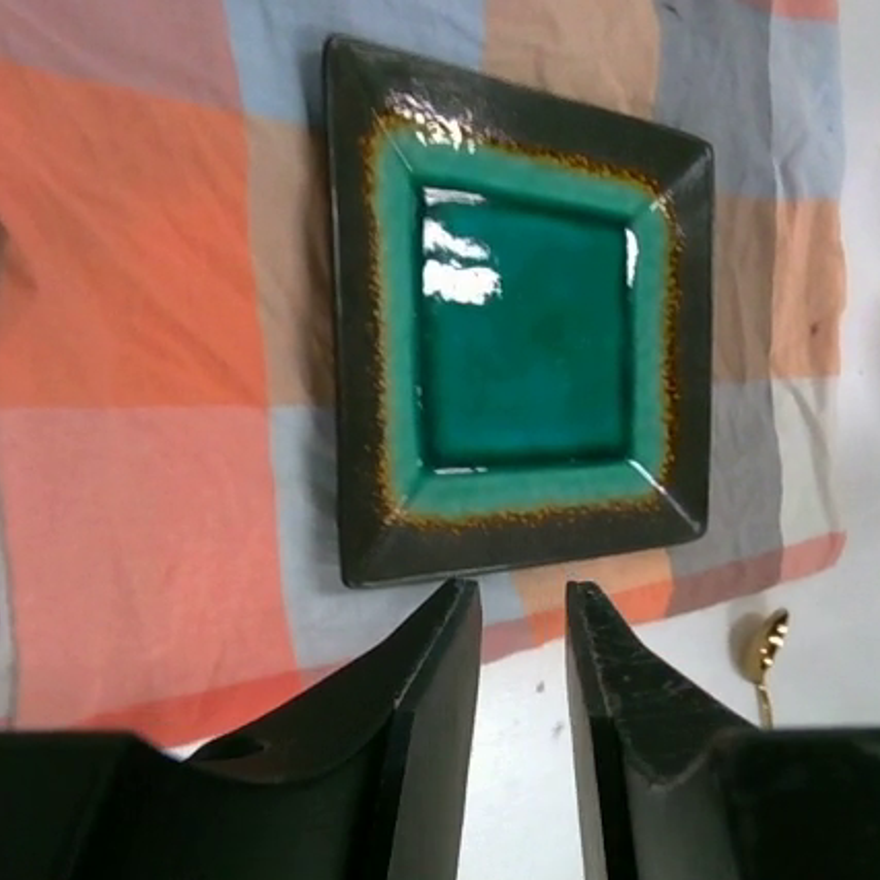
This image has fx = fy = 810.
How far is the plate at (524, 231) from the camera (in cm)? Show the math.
Real size ≈ 20.6 cm
Edges: (517, 88), (532, 563)
Apparent size = √((532 - 517)² + (563 - 88)²) = 475 px
Distance = focal length × real size / apparent size = 810 × 20.6 / 475 = 35.1 cm
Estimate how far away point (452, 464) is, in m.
0.348
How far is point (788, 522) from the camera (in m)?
0.498
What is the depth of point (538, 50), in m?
0.348
